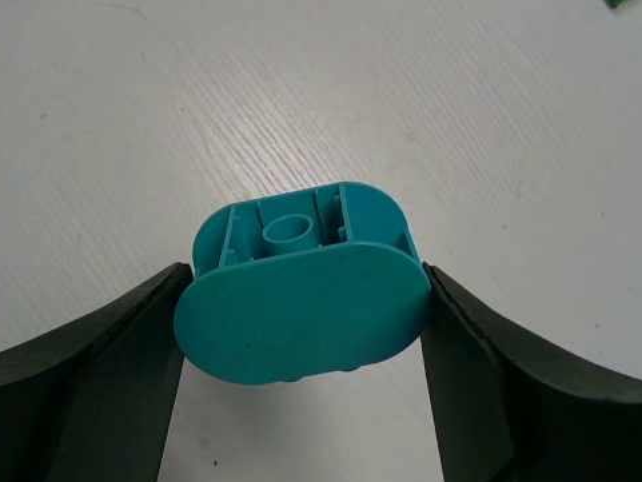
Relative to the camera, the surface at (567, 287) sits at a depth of 312 mm.
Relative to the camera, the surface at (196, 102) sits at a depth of 290 mm.
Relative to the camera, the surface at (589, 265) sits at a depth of 316 mm.
